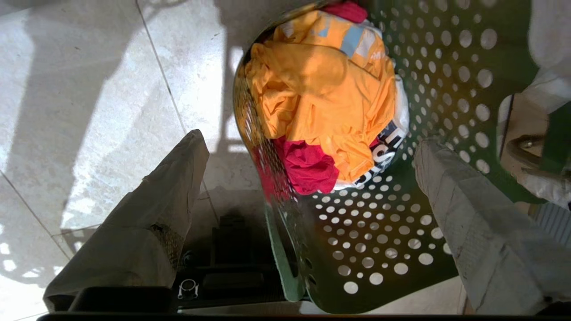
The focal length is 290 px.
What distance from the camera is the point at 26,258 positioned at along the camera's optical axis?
613 mm

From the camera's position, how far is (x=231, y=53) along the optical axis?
21.30 inches

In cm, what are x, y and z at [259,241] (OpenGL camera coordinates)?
(-5.2, -16.3, -61.2)

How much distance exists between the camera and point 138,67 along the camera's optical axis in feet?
1.691

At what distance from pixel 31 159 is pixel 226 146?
361mm

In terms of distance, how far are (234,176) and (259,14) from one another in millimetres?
334

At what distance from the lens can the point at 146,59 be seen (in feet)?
1.681

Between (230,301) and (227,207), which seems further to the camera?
(227,207)

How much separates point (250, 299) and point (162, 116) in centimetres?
37.3

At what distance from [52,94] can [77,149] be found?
0.105 meters

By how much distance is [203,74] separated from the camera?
1.792ft

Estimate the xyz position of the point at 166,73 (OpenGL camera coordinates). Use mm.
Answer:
(-217, 169, -530)

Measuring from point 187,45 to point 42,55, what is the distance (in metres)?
0.234

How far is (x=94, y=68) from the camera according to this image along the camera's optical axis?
0.500m

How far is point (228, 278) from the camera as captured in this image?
18.37 inches

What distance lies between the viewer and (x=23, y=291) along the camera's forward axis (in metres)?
0.643

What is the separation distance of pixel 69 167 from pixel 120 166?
92 mm

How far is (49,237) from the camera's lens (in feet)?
1.989

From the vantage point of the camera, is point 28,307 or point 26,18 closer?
point 26,18

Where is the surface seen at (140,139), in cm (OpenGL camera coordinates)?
(-28.3, 5.0, -56.8)
